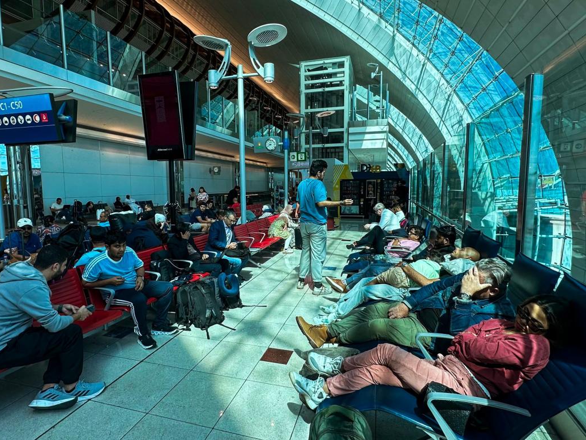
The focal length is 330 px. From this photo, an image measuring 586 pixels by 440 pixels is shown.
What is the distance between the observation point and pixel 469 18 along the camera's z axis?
1247cm

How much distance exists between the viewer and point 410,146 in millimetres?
44692

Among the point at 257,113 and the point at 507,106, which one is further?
the point at 257,113

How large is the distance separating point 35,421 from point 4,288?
99 cm

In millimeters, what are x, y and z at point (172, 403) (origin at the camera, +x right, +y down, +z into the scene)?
(-941, 1428, 2538)

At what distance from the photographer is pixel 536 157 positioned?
296 cm

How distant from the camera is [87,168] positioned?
1485 cm

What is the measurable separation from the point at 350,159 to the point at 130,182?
17.8m

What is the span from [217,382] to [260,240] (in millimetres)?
5287

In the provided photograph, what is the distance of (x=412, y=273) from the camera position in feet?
12.4

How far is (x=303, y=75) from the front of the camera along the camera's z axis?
1056 inches

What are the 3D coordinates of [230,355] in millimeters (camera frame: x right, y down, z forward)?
(-636, 1359, 3303)

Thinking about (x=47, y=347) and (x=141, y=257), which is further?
(x=141, y=257)

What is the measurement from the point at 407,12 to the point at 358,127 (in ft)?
34.0

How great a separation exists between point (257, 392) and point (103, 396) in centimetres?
125

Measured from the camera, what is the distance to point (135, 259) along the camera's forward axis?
3.82 metres

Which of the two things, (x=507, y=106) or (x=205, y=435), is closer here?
(x=205, y=435)

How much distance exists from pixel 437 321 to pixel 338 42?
2564cm

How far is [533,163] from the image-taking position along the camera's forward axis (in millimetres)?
2979

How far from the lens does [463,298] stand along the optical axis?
8.75 ft

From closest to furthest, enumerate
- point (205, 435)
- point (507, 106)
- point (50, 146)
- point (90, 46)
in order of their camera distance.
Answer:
1. point (205, 435)
2. point (507, 106)
3. point (90, 46)
4. point (50, 146)

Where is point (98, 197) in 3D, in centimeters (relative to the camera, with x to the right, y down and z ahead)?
(-936, -110, 1551)

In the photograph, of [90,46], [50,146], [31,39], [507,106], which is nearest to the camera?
[507,106]
